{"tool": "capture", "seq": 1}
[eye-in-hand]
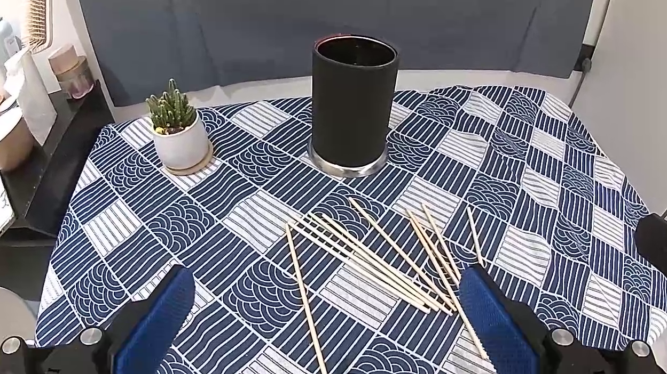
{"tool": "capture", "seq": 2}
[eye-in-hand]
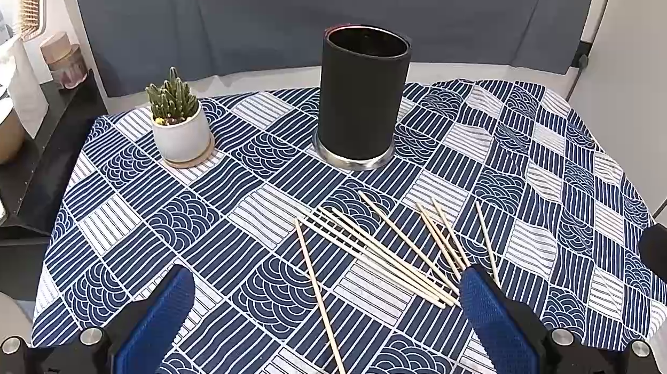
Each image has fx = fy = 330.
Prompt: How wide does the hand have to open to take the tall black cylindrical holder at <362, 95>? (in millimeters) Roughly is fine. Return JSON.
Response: {"result_mm": 99}

